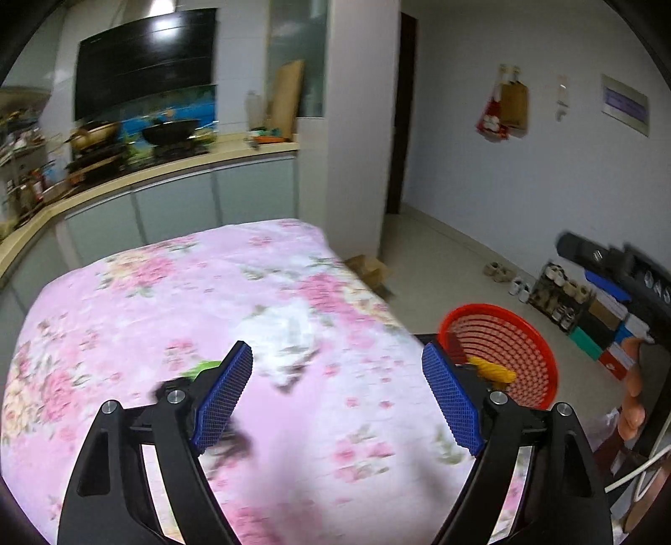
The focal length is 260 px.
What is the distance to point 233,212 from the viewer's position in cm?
105.8

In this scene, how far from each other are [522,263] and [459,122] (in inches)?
46.92

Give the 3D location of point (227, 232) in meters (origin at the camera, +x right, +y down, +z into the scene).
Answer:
(-0.214, -0.092, 0.478)

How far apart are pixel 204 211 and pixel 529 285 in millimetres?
1950

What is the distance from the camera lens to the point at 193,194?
2.988ft

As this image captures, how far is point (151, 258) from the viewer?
386mm

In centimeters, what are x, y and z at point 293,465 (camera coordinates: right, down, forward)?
(-3.4, 15.2, 16.9)

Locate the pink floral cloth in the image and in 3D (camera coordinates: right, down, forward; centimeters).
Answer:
(168,302), at (-23.4, 3.3, 30.9)

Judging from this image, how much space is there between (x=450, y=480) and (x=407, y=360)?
138 millimetres

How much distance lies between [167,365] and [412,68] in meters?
2.536

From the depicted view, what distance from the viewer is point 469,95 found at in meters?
1.403

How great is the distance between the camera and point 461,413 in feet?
0.231

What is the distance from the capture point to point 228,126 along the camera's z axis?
1.259 meters

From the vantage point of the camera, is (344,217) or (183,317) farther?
(344,217)

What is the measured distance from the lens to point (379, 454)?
0.578 feet

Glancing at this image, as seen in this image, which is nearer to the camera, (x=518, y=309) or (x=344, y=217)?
(x=344, y=217)

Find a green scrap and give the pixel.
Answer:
(200,368)

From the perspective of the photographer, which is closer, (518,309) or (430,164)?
(518,309)

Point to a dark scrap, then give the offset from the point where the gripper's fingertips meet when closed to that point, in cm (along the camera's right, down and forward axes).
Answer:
(235,445), offset (-8.6, 10.9, 4.8)

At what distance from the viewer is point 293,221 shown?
0.547m
